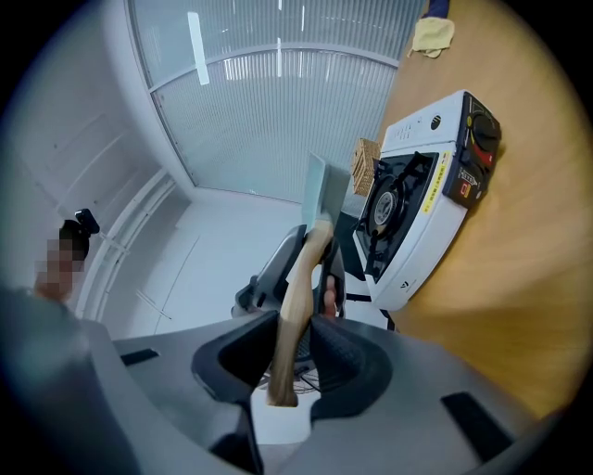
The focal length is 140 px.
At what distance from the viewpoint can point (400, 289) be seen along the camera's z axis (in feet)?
0.60

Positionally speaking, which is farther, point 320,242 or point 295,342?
point 320,242

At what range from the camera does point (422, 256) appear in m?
0.15

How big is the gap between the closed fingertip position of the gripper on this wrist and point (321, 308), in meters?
0.04

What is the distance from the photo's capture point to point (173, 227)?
1.31m

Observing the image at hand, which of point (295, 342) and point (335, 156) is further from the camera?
point (335, 156)

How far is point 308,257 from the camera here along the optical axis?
0.388ft

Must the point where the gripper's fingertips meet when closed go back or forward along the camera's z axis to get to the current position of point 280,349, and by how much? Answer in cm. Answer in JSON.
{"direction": "back", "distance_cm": 2.3}

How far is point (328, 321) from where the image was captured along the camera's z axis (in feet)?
0.27

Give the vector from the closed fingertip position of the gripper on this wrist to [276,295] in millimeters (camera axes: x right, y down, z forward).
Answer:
(-14, 4, 32)

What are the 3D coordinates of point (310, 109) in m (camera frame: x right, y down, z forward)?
(0.072, -0.669, 0.564)

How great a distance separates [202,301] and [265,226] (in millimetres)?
858

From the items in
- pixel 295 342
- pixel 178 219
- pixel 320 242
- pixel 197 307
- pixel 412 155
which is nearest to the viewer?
pixel 295 342

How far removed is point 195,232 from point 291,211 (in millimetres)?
1019

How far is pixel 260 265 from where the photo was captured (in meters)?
1.11

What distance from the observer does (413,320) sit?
18.0 centimetres

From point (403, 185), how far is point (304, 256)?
210 millimetres

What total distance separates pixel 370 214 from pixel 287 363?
32.9cm

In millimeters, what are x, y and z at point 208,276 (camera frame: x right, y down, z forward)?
(-767, 313, 1086)

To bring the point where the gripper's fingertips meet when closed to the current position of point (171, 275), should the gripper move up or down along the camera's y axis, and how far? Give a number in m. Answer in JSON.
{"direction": "down", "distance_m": 0.290}

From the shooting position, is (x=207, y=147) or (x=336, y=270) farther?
(x=207, y=147)

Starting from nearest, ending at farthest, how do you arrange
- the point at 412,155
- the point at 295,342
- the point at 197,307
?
the point at 295,342 → the point at 412,155 → the point at 197,307

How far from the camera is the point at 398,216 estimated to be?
0.19 metres

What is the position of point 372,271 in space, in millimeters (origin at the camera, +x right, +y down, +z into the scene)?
(141, 59, 241)

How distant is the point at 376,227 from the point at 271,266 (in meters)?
0.23

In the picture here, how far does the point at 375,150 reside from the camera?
0.44m

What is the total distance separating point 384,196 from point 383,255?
127 mm
